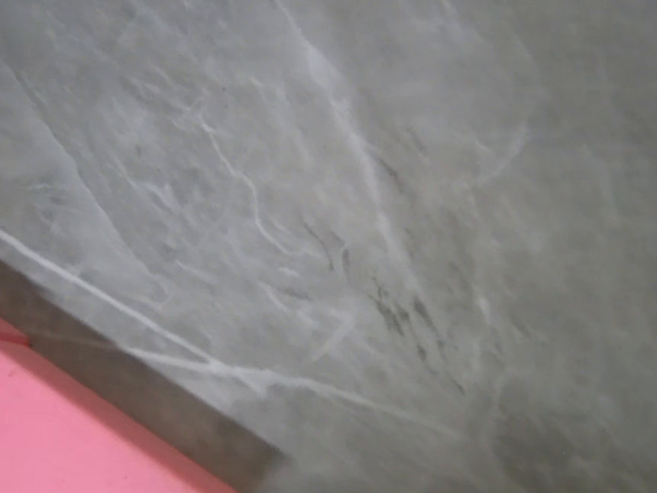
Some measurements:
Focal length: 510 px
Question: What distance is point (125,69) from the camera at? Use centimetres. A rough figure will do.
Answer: The camera is 13 centimetres from point (125,69).

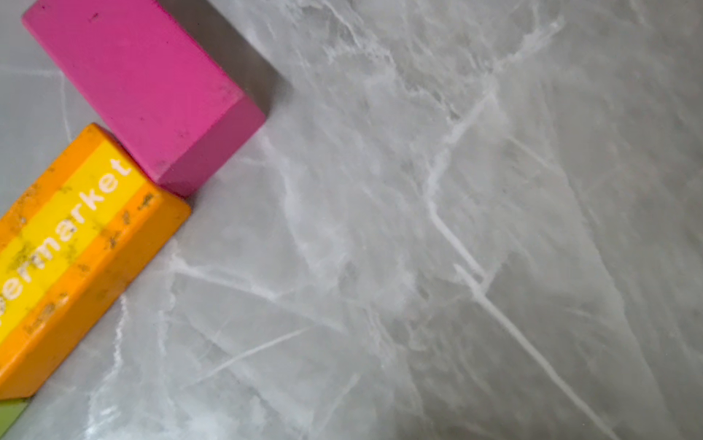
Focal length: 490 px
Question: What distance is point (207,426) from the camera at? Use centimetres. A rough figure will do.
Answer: The camera is 12 centimetres from point (207,426).

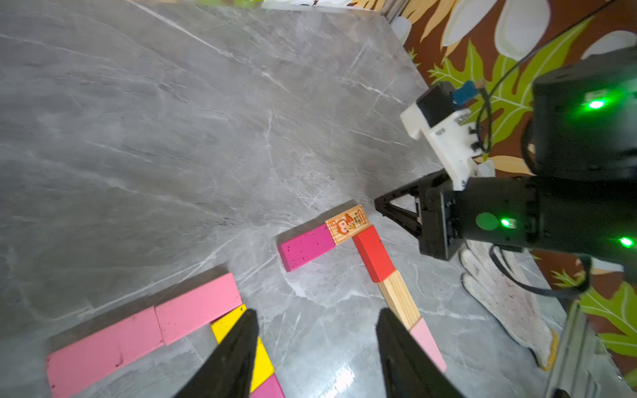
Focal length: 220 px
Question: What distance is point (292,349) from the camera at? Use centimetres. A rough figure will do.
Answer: The camera is 22 centimetres from point (292,349).

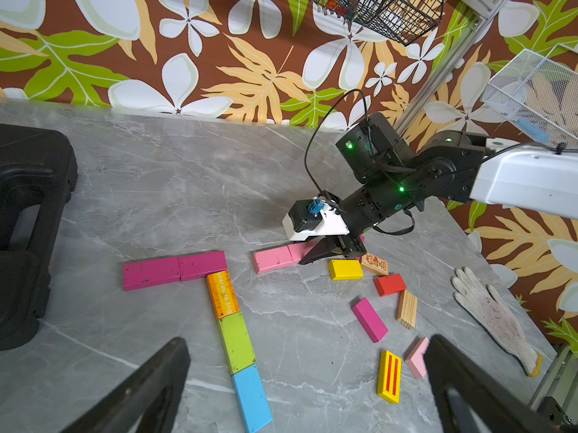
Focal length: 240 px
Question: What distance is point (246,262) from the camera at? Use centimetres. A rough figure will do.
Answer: The camera is 39 centimetres from point (246,262).

